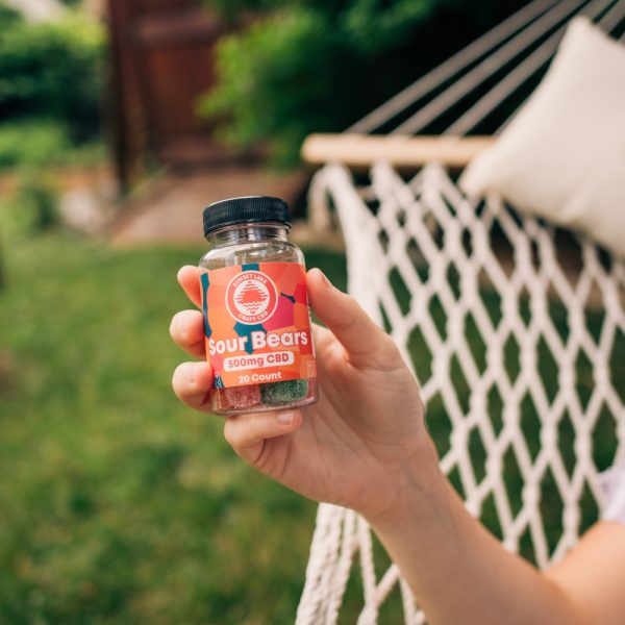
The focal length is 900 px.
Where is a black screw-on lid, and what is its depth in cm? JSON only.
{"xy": [245, 211], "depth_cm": 41.4}
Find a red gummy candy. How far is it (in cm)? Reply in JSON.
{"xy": [238, 397], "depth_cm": 40.5}
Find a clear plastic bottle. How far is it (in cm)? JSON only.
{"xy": [256, 308], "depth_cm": 39.7}
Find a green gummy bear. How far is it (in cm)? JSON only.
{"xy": [283, 392], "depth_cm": 40.4}
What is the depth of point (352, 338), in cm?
42.7
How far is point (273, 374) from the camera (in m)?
0.40
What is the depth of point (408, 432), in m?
0.45
